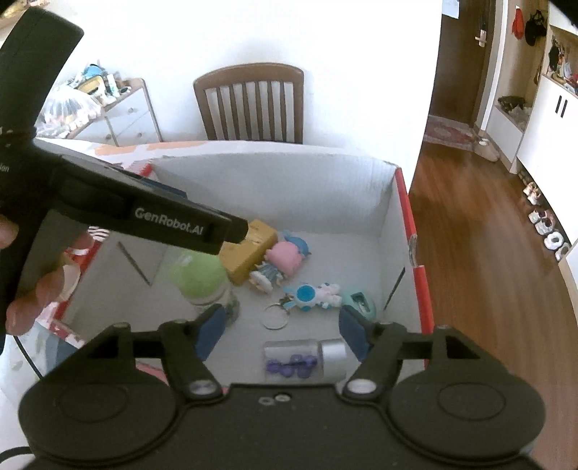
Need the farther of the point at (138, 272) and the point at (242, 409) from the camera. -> The point at (138, 272), by depth.
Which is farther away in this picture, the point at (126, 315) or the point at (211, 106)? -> The point at (211, 106) sits farther back.
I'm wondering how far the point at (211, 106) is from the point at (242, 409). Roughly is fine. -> Close to 120 cm.
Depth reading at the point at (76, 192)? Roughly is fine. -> About 8 cm.
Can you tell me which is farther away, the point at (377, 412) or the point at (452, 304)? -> Looks like the point at (452, 304).
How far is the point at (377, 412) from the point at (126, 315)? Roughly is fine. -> I'd say 28 cm.
